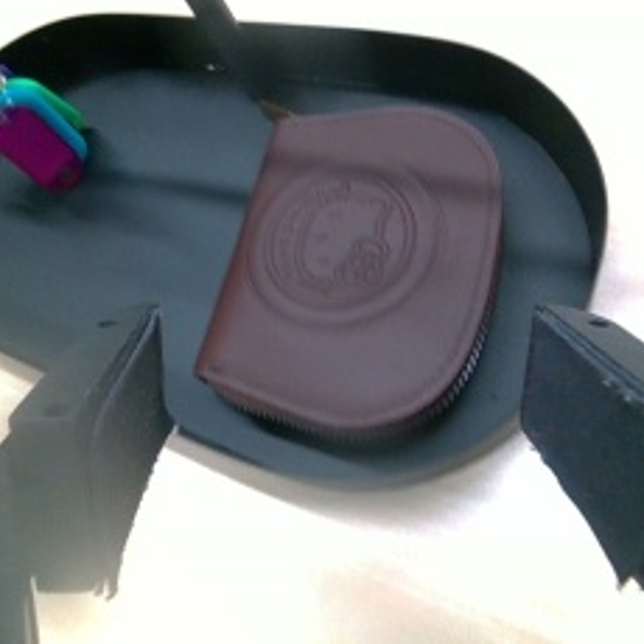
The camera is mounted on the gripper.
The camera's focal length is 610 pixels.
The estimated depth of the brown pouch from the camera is 18.3 cm.
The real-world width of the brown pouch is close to 8.4 cm.
